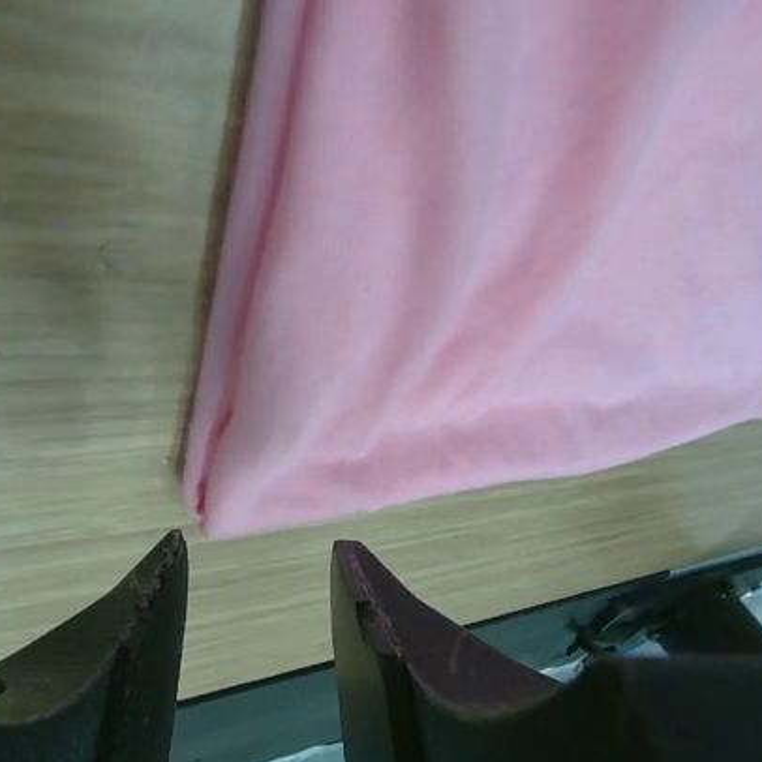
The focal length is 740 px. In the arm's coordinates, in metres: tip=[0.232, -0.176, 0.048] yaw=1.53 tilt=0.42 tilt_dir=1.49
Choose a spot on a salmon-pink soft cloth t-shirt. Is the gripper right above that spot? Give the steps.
Salmon-pink soft cloth t-shirt: at (547, 239)
Going straight down, the gripper lands at: (206, 433)
Offset right in the picture: about 0.075 m
Offset up in the picture: about 0.037 m
Picture right, in the arm's axes = (cos(yaw), sin(yaw)) = (cos(1.53), sin(1.53)) = (0.041, 0.999)
Picture up, in the arm's axes = (-sin(yaw), cos(yaw)) = (-0.999, 0.041)
Move = offset right * picture right + offset up * picture up = 0.075 * (0.041, 0.999) + 0.037 * (-0.999, 0.041) = (-0.034, 0.076) m
New position = tip + move = (0.232, -0.176) + (-0.034, 0.076) = (0.198, -0.100) m
Distance to move = sqrt((-0.034)^2 + 0.076^2) = 0.083 m
Lined up (within 0.02 m)? 0.083 >= 0.02, so no
